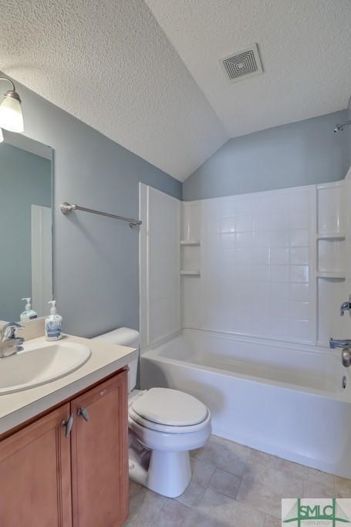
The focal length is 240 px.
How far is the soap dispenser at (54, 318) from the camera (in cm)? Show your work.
Opposite edges: (53, 300), (53, 340)
True span ≈ 20.1 cm
Apparent span = 340 - 300 = 40 px
Distance = focal length · true span / apparent span = 240 · 20.1 / 40 = 120.6 cm
